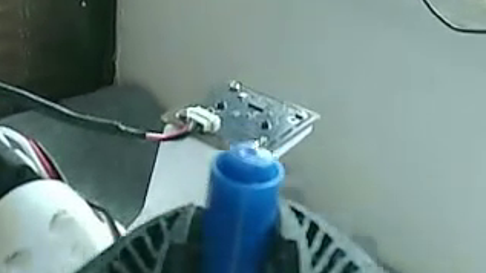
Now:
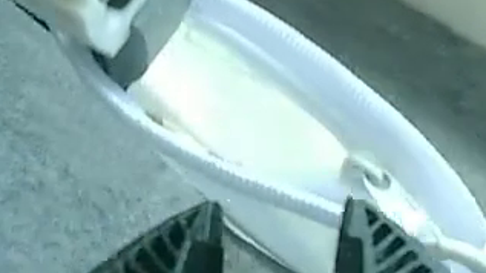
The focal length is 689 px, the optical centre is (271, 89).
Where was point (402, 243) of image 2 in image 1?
on the gripper
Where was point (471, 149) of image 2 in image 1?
out of view
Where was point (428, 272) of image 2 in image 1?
on the gripper
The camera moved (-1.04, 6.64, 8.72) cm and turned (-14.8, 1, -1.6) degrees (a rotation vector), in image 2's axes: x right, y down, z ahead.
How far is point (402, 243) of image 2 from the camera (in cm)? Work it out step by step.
Match in image 1: it moves with the camera, so can't triangulate
Depth ≈ 11.6 cm
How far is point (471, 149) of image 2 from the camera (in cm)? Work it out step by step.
Match in image 1: out of view, so can't triangulate
Depth ≈ 43.1 cm
